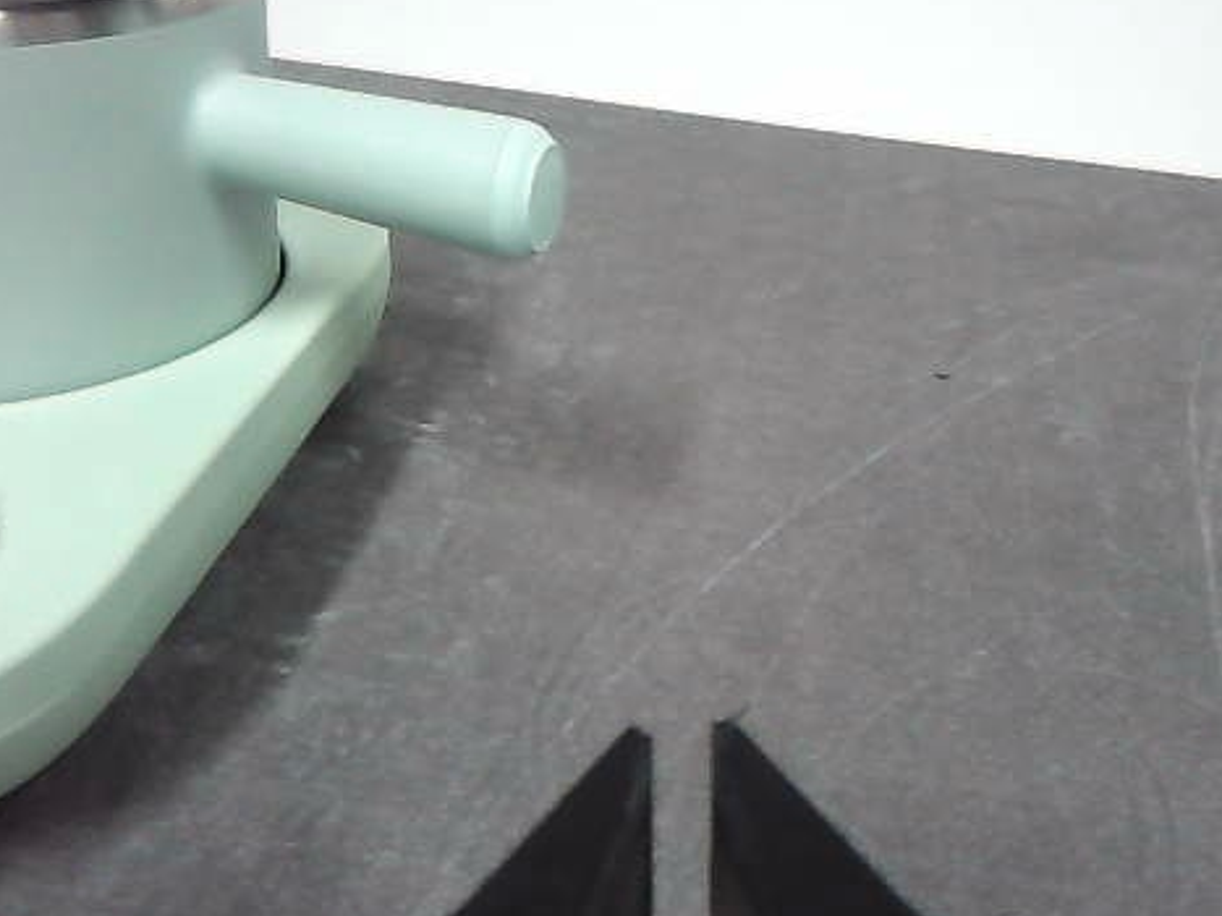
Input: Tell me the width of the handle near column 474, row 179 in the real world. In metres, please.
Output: 0.027 m
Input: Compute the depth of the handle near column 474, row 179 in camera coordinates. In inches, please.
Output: 10.3 in
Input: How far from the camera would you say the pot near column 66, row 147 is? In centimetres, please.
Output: 25.2 cm
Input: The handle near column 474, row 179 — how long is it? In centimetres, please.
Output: 8.7 cm
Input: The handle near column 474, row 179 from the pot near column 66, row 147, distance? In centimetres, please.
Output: 8.6 cm
